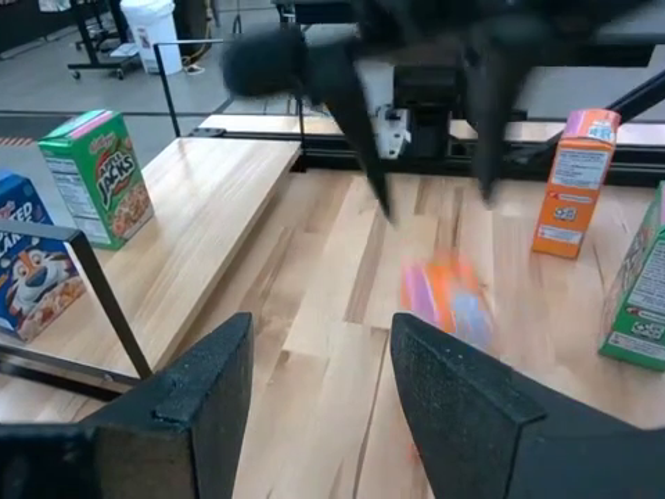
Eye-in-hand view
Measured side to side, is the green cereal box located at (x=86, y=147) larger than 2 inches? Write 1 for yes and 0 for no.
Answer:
1
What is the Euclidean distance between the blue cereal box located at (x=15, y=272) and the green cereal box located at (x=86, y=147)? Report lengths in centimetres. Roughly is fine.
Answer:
13 centimetres
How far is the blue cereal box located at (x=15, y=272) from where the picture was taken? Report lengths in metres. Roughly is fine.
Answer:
0.35 metres
